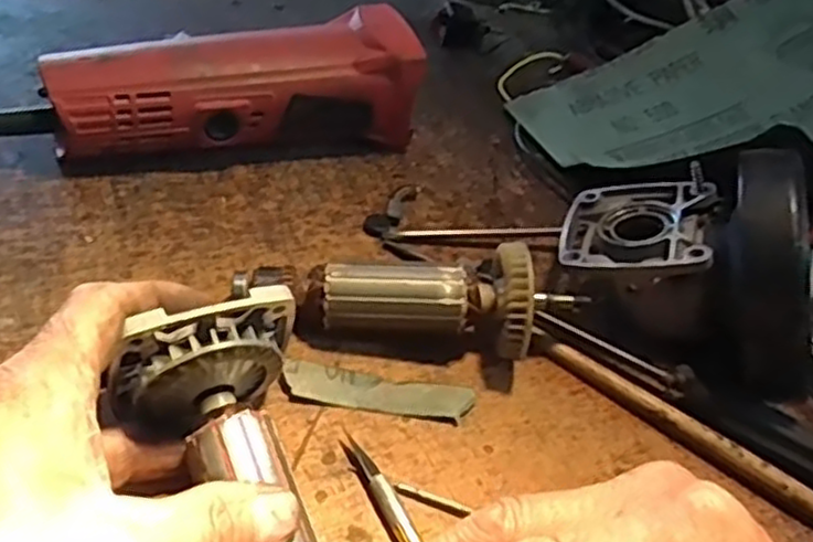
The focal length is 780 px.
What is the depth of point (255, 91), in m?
0.400
